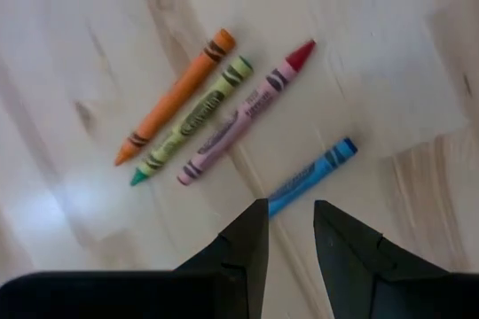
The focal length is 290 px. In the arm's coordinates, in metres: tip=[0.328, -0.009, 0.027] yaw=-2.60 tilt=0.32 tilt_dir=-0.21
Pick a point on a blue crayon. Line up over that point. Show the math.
Blue crayon: pixel (310, 175)
Going straight down, the gripper lands at: (301, 195)
Gap right in the image ≈ 0.004 m
Gap up in the image ≈ 0.009 m
Image right, in the arm's axes = (cos(yaw), sin(yaw)) = (cos(-2.60), sin(-2.60)) = (-0.857, -0.516)
Image up, in the arm's axes = (-sin(yaw), cos(yaw)) = (0.516, -0.857)
Move = gap right · image right + gap up · image up = 0.004 · (-0.857, -0.516) + 0.009 · (0.516, -0.857) = (0.001, -0.010) m
Goal = tip + move = (0.328, -0.009) + (0.001, -0.010) = (0.329, -0.019) m
Distance to move = √(0.001² + (-0.010)²) = 0.010 m
Lined up already (within 0.02 m)? 0.010 < 0.02, so yes
